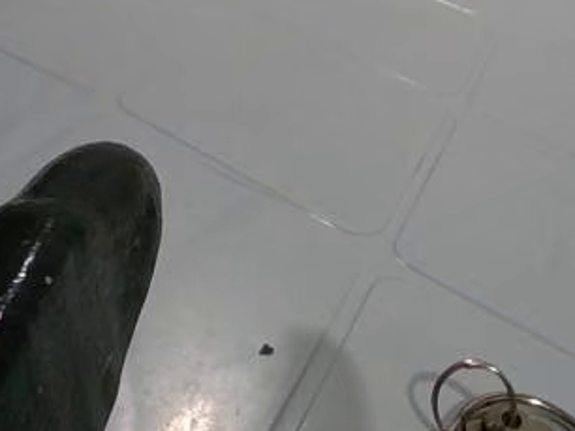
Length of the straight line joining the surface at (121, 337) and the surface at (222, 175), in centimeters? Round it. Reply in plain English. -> About 16cm.
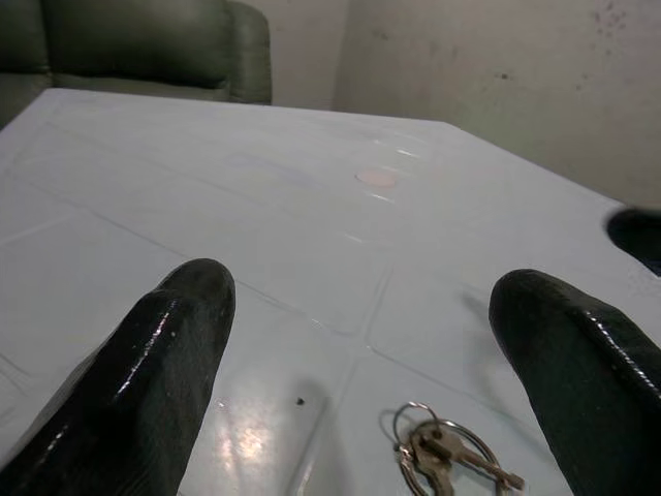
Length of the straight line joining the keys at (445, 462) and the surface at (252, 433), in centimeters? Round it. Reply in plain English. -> About 8cm.
